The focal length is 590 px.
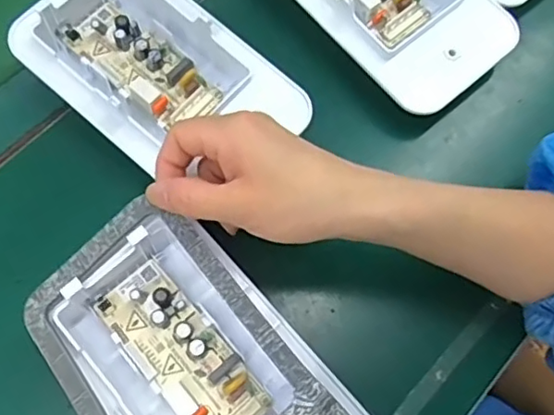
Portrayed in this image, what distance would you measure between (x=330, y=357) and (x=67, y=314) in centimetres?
23.3

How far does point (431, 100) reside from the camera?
0.367 meters

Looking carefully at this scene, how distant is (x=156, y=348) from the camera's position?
320 mm

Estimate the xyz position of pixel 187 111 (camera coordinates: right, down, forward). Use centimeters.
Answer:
(-5.6, -6.0, 36.2)

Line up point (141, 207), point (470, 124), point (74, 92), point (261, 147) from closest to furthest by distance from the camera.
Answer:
point (261, 147), point (141, 207), point (74, 92), point (470, 124)

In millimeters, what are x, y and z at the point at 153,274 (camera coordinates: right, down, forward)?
(-70, 37, 334)

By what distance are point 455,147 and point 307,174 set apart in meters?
0.150

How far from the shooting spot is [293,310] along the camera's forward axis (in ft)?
1.606

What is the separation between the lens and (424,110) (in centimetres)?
36.6

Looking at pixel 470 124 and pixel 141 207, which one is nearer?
pixel 141 207

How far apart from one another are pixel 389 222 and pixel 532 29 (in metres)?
0.226

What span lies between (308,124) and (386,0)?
112mm

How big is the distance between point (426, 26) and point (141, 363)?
0.901ft

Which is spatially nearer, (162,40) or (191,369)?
(191,369)

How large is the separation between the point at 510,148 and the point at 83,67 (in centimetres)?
28.1

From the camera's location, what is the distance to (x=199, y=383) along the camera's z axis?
1.040 ft

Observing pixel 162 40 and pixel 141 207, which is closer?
pixel 141 207

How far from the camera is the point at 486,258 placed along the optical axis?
303mm

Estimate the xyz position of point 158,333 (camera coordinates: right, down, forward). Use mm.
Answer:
(-65, 68, 324)

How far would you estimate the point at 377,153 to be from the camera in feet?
1.247

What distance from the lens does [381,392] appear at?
0.485 m

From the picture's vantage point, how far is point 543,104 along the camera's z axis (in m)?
0.403

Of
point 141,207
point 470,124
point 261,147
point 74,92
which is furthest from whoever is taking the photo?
point 470,124
